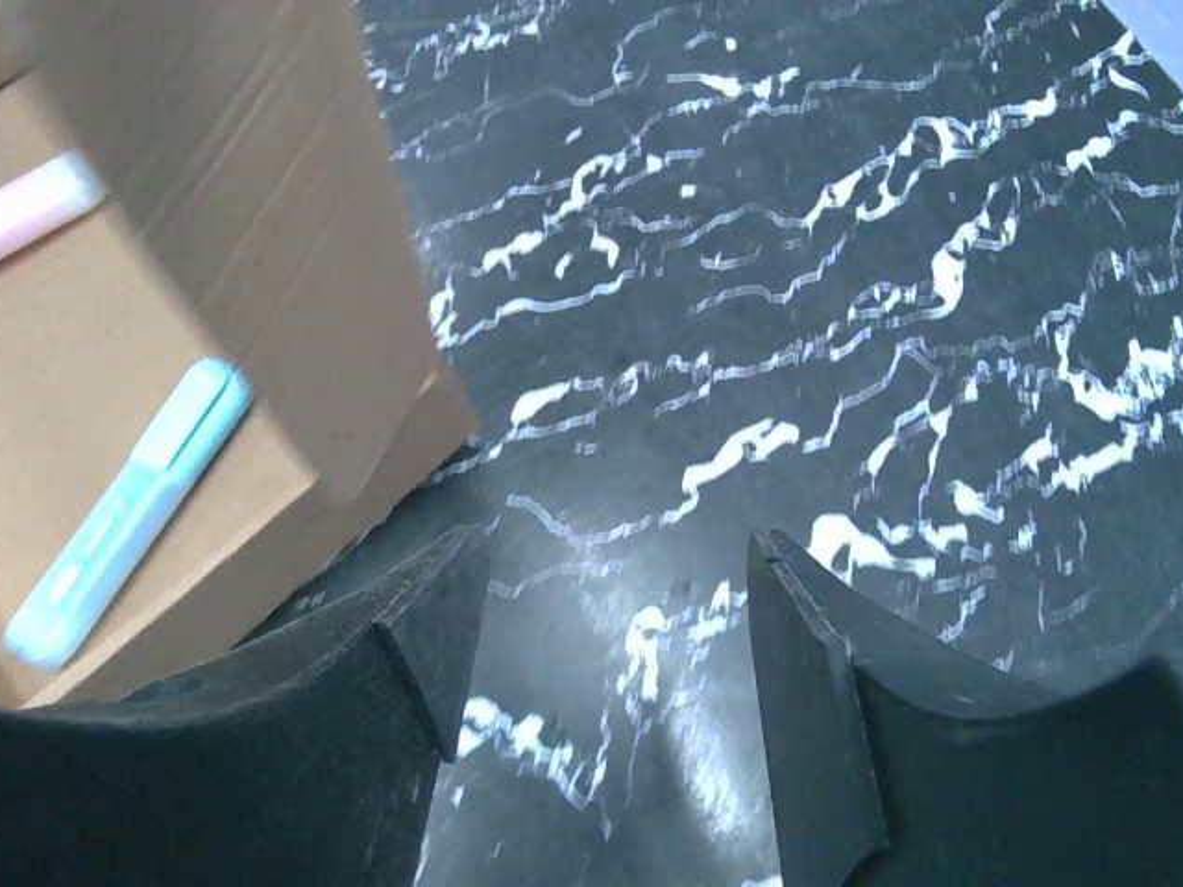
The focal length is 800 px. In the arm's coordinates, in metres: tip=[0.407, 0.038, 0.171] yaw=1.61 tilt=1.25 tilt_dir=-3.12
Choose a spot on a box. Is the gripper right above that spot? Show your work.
Box: pixel (78, 309)
Going straight down, the gripper lands at: (599, 656)
Error right in the picture ≈ -0.207 m
Error up in the picture ≈ 0.130 m
Picture right, in the arm's axes = (cos(yaw), sin(yaw)) = (cos(1.61), sin(1.61)) = (-0.039, 0.999)
Picture up, in the arm's axes = (-sin(yaw), cos(yaw)) = (-0.999, -0.039)
Move = error right × picture right + error up × picture up = -0.207 × (-0.039, 0.999) + 0.130 × (-0.999, -0.039) = (-0.122, -0.212) m
New position = tip + move = (0.407, 0.038) + (-0.122, -0.212) = (0.285, -0.174) m
Distance to move = √((-0.122)² + (-0.212)²) = 0.245 m
Lined up (within 0.02 m)? 0.245 ≥ 0.02, so no
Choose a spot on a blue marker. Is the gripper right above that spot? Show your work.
Blue marker: pixel (193, 425)
Going straight down, the gripper lands at: (599, 656)
Error right in the picture ≈ -0.147 m
Error up in the picture ≈ 0.076 m
Picture right, in the arm's axes = (cos(yaw), sin(yaw)) = (cos(1.61), sin(1.61)) = (-0.039, 0.999)
Picture up, in the arm's axes = (-sin(yaw), cos(yaw)) = (-0.999, -0.039)
Move = error right × picture right + error up × picture up = -0.147 × (-0.039, 0.999) + 0.076 × (-0.999, -0.039) = (-0.070, -0.150) m
New position = tip + move = (0.407, 0.038) + (-0.070, -0.150) = (0.337, -0.112) m
Distance to move = √((-0.070)² + (-0.150)²) = 0.166 m
Lined up (within 0.02 m)? 0.166 ≥ 0.02, so no
